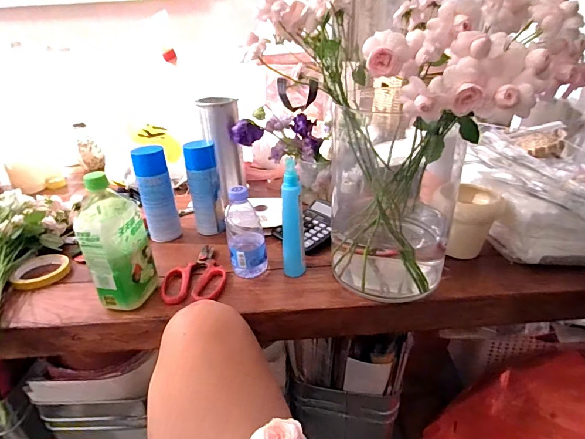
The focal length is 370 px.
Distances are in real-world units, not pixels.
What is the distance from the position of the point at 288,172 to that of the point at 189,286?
261 mm

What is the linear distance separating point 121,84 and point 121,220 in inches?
58.01

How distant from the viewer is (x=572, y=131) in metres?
1.204

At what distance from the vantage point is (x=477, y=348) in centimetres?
117.8

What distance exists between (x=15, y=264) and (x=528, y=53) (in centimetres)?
83.5

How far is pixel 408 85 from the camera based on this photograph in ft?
1.108

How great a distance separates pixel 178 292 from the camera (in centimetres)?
62.7

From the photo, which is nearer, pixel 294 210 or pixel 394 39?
pixel 394 39

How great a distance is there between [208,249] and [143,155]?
22.2 cm

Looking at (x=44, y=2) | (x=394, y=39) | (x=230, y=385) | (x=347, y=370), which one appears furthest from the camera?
(x=44, y=2)

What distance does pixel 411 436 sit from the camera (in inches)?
44.47

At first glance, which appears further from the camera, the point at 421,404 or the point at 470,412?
the point at 421,404

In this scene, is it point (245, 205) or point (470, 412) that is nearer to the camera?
point (245, 205)

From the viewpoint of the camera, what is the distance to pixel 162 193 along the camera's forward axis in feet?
2.509

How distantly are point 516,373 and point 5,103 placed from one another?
2291 mm

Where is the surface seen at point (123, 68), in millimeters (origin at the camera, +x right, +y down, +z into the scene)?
(-778, -697, 1706)

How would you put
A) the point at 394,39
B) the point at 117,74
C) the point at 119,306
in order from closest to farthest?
the point at 394,39, the point at 119,306, the point at 117,74

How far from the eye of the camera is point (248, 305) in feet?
1.962

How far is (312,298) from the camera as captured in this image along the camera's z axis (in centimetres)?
61.3

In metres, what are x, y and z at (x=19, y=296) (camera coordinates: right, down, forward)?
(-0.472, 0.132, 0.638)

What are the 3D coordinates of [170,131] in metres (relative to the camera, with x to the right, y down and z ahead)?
(-0.597, -0.433, 1.812)

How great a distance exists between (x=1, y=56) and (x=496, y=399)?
225.8 cm

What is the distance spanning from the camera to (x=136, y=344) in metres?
0.602
